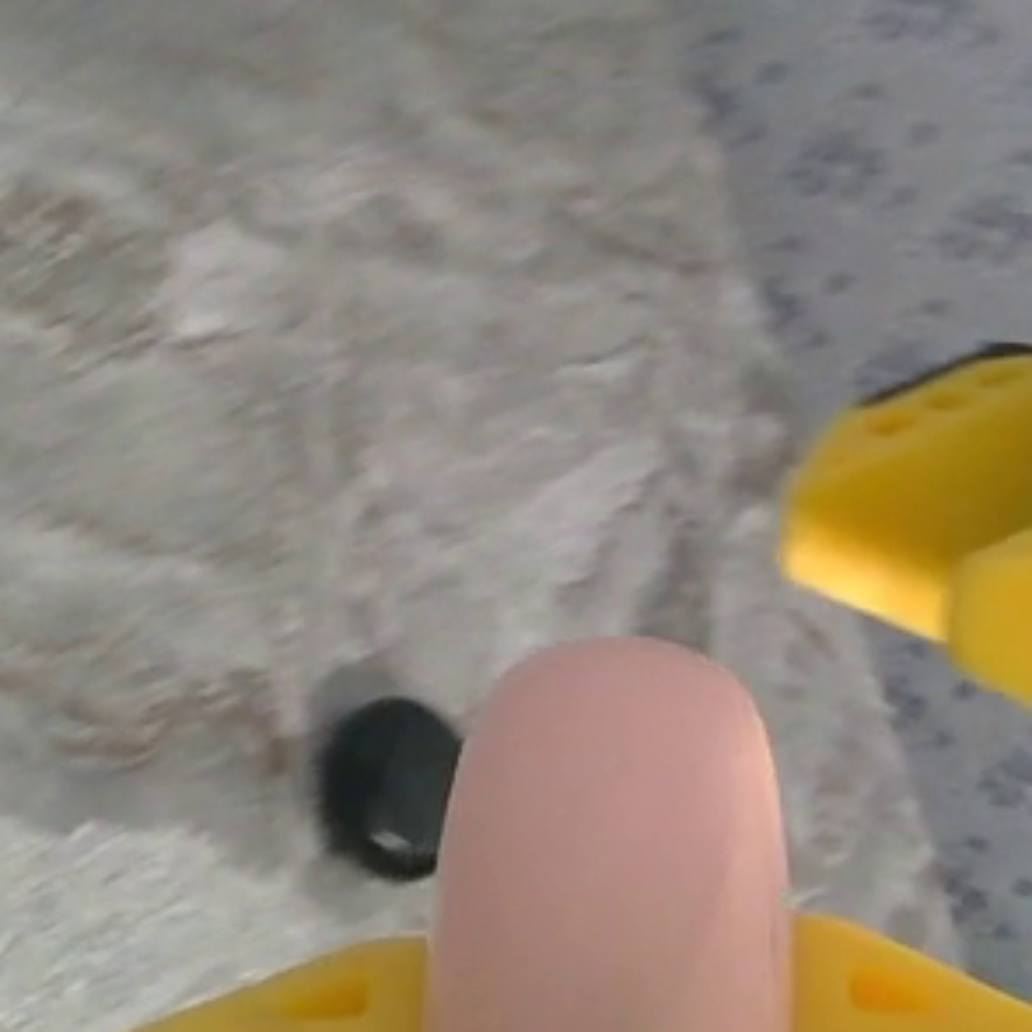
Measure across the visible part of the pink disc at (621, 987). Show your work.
Actual size ≈ 1.9 cm
Edges: (432, 984), (792, 991)
Apparent size = sqrt((792 - 432)^2 + (991 - 984)^2) = 360 px
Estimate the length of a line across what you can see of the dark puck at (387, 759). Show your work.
Actual size ≈ 4.5 cm
Edges: (364, 864), (401, 696)
Apparent size = sqrt((401 - 364)^2 + (864 - 696)^2) = 172 px
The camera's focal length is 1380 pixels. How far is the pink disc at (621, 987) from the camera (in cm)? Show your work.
Depth = focal length * actual size / apparent size = 1380 * 1.9 / 360 = 7.3 cm
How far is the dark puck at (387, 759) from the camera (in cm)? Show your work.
Depth = focal length * actual size / apparent size = 1380 * 4.5 / 172 = 36.1 cm
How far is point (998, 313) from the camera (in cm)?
69.5
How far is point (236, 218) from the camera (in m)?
0.386
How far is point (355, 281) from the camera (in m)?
0.422
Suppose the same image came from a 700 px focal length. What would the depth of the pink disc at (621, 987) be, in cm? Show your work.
Depth = focal length * actual size / apparent size = 700 * 1.9 / 360 = 3.7 cm
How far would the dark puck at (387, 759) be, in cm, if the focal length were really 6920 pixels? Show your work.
Depth = focal length * actual size / apparent size = 6920 * 4.5 / 172 = 181.0 cm
